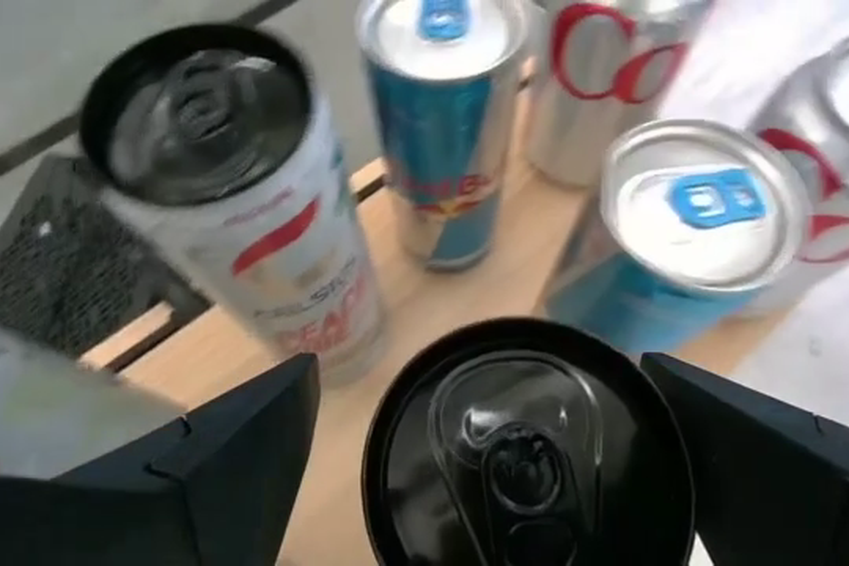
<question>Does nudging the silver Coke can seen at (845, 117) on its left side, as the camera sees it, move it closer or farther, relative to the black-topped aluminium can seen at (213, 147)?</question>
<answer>farther</answer>
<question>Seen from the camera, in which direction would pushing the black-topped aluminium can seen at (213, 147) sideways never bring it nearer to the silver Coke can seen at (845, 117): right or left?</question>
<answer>left</answer>
